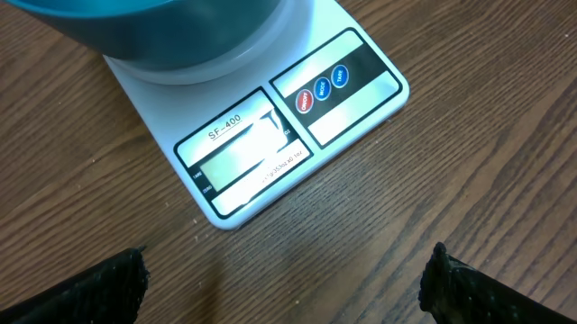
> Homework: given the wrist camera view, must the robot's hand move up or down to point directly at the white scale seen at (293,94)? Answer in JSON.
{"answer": "up"}
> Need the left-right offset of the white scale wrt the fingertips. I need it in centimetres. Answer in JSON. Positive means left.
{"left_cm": -0.3}
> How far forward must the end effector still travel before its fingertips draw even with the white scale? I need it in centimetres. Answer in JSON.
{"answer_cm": 11.5}
